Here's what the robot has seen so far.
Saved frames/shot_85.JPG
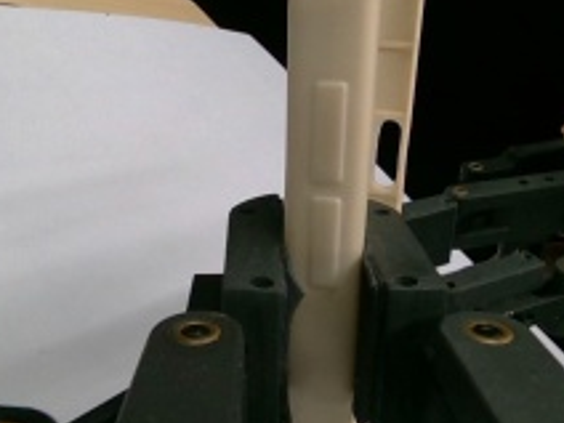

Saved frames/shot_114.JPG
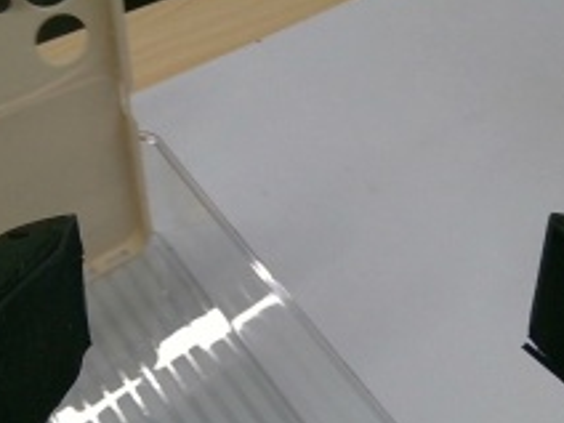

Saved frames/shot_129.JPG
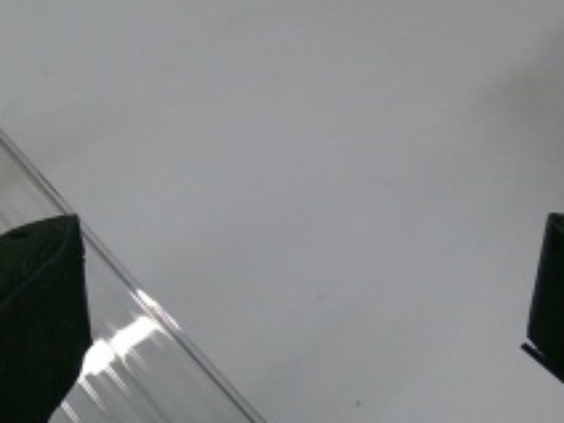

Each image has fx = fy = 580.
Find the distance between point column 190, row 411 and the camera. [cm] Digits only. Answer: 21.6
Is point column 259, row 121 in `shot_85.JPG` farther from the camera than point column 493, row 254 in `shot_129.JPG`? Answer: Yes.
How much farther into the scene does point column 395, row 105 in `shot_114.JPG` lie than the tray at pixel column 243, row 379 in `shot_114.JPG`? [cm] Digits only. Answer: 12.4
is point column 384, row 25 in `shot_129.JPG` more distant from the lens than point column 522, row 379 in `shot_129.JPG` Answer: Yes.
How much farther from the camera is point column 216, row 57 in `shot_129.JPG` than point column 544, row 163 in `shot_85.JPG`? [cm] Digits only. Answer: 12.6
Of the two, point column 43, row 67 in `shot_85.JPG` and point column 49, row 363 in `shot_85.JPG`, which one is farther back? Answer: point column 43, row 67 in `shot_85.JPG`
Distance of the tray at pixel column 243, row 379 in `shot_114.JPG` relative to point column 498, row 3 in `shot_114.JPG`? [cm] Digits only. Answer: 37.4
